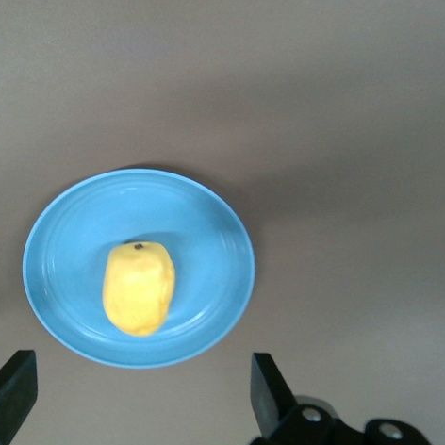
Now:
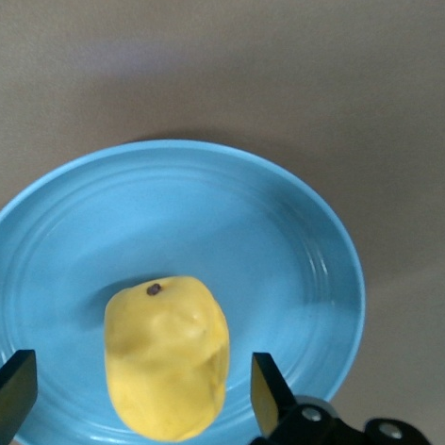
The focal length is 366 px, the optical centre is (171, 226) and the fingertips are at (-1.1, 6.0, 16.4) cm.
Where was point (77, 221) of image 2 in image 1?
[98, 204]
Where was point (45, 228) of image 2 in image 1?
[79, 205]
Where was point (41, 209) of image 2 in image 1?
[79, 195]
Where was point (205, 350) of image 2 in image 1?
[160, 282]
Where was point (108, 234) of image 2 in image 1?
[116, 213]
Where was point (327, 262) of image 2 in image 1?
[236, 244]
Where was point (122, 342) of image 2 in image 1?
[116, 271]
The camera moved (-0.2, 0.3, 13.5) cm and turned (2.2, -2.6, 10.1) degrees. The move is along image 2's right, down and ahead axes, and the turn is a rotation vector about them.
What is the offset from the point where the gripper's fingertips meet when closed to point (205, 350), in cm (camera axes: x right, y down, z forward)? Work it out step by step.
Match in image 1: (160, 282)
Lens distortion: small
Corrected for the turn = (160, 282) rotated by (-2.2, 2.6, -10.1) degrees = (188, 296)
Parallax in y = 296 - 350 = -54 px
Pixels from centre = 296 - 226 = 70 px
Depth = (focal length * move down - pixels from centre * move ahead) / parallax = (366 * 0.3 - 70 * 13.5) / (-54) = (109.8 - 945) / (-54) = -835.2 / (-54) = 15.5 cm
Right of the camera = (x - centre x) * depth / focal length = (205 - 171) * 15.5 / 366 = 1.4 cm
Down from the camera = (y - centre y) * depth / focal length = (350 - 226) * 15.5 / 366 = 5.3 cm
From the fingertips = (right, down, depth) - fingertips = (1.4, 5.3, 15.5) - (-1.1, 6.0, 16.4) = (2.5, -0.7, -0.9) cm
Is that point where the fingertips would close? maybe
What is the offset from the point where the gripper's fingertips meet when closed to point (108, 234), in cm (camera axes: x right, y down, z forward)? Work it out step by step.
Match in image 1: (116, 213)
Lens distortion: small
Corrected for the turn = (116, 213) rotated by (-2.2, 2.6, -10.1) degrees = (133, 235)
Parallax in x = 133 - 108 = 25 px
Pixels from centre = 133 - 171 = -38 px
Depth = (focal length * move right - pixels from centre * move ahead) / parallax = (366 * (-0.2) - (-38) * 13.5) / 25 = (-73.2 - (-513)) / 25 = 439.8 / 25 = 17.6 cm
Right of the camera = (x - centre x) * depth / focal length = (108 - 171) * 17.6 / 366 = -3.0 cm
Down from the camera = (y - centre y) * depth / focal length = (234 - 226) * 17.6 / 366 = 0.4 cm
From the fingertips = (right, down, depth) - fingertips = (-3.0, 0.4, 17.6) - (-1.1, 6.0, 16.4) = (-1.9, -5.6, 1.2) cm
Is that point where the fingertips would close? no
